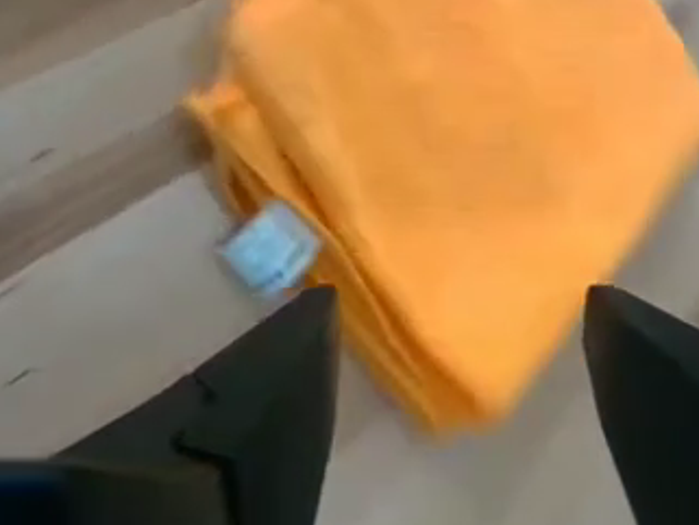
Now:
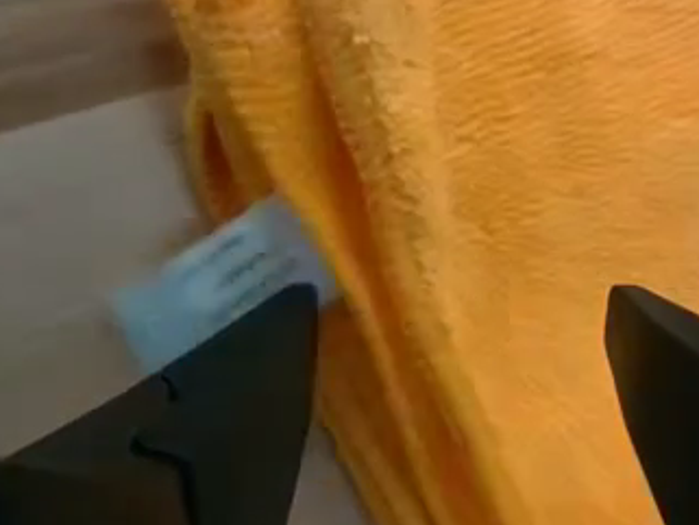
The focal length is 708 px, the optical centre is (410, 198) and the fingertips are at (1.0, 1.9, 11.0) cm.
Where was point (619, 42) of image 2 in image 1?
[441, 76]
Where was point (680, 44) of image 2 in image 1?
[480, 65]
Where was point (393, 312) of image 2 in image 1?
[349, 250]
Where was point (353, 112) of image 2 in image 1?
[299, 153]
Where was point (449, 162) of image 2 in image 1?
[355, 166]
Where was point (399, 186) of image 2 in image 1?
[331, 186]
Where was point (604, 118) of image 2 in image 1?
[441, 118]
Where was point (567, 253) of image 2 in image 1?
[433, 203]
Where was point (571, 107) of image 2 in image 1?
[419, 118]
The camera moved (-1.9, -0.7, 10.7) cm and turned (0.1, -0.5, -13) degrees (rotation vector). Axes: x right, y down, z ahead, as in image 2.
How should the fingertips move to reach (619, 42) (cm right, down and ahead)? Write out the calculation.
Same point in image 1: (441, 76)
Lens distortion: small
With the camera's turn undone = (441, 76) rotated by (-0.1, 0.5, 13) degrees = (474, 88)
Disparity in x = 474 - 619 = -145 px
Pixels from centre = 474 - 410 = 64 px
Depth = (focal length * move right - pixels from centre * move ahead) / disparity = (708 * (-1.9) - 64 * 10.7) / (-145) = (-1345.2 - 684.8) / (-145) = -2030 / (-145) = 14.0 cm
Right of the camera = (x - centre x) * depth / focal length = (619 - 410) * 14.0 / 708 = 4.1 cm
Down from the camera = (y - centre y) * depth / focal length = (42 - 198) * 14.0 / 708 = -3.1 cm
From the fingertips = (right, down, depth) - fingertips = (4.1, -3.1, 14.0) - (1.0, 1.9, 11.0) = (3.1, -5.0, 3.0) cm
Between the fingers? no
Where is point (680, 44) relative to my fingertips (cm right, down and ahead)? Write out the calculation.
Same point in image 1: (480, 65)
Lens distortion: small
With the camera's turn undone = (480, 65) rotated by (-0.1, 0.5, 13) degrees = (514, 86)
Disparity in x = 514 - 680 = -166 px
Pixels from centre = 514 - 410 = 104 px
Depth = (focal length * move right - pixels from centre * move ahead) / disparity = (708 * (-1.9) - 104 * 10.7) / (-166) = (-1345.2 - 1112.8) / (-166) = -2458 / (-166) = 14.8 cm
Right of the camera = (x - centre x) * depth / focal length = (680 - 410) * 14.8 / 708 = 5.6 cm
Down from the camera = (y - centre y) * depth / focal length = (44 - 198) * 14.8 / 708 = -3.2 cm
From the fingertips = (right, down, depth) - fingertips = (5.6, -3.2, 14.8) - (1.0, 1.9, 11.0) = (4.6, -5.1, 3.8) cm
Between the fingers? no
